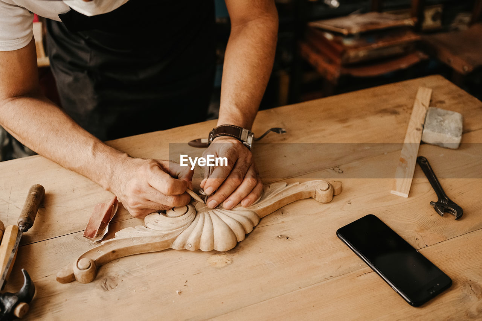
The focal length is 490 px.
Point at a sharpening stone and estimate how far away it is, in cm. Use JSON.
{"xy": [442, 128], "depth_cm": 82.8}
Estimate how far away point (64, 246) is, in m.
0.670
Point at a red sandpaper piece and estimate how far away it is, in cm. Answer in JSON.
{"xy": [100, 220], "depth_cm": 68.9}
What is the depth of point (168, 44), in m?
0.942
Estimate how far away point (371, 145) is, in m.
0.834
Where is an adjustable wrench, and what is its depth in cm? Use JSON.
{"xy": [440, 192], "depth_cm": 72.8}
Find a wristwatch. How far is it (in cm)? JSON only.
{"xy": [232, 133], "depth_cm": 78.6}
